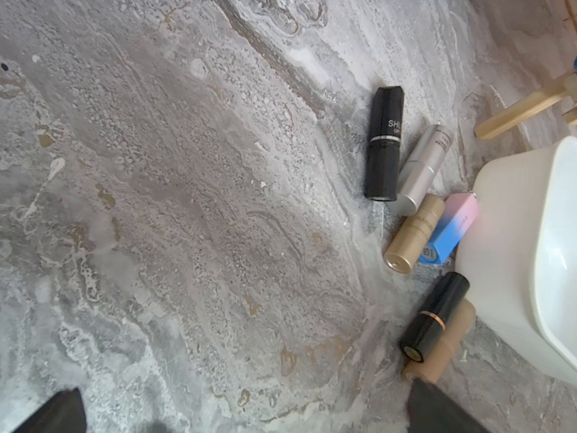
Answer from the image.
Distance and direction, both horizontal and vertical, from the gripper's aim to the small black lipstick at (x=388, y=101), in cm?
10.0 centimetres to the right, 4.0 centimetres up

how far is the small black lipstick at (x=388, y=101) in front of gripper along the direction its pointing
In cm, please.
about 18.2 centimetres

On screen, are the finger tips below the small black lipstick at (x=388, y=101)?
yes

